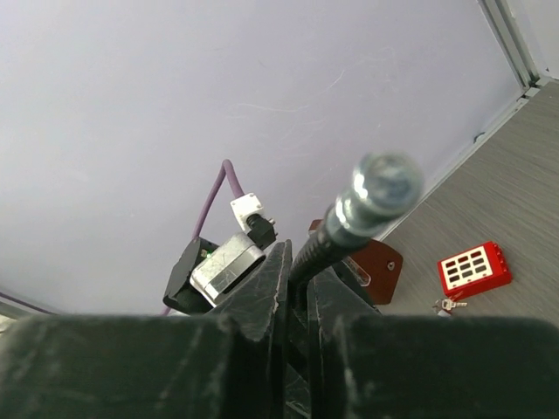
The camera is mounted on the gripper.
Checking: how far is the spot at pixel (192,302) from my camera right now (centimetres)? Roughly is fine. 31 cm
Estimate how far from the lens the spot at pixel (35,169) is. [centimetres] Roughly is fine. 65 cm
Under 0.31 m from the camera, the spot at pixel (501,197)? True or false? False
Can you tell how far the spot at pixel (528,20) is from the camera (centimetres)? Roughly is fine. 65 cm
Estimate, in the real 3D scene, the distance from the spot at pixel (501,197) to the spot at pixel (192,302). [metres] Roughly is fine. 0.58 m
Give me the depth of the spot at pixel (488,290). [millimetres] 571 mm
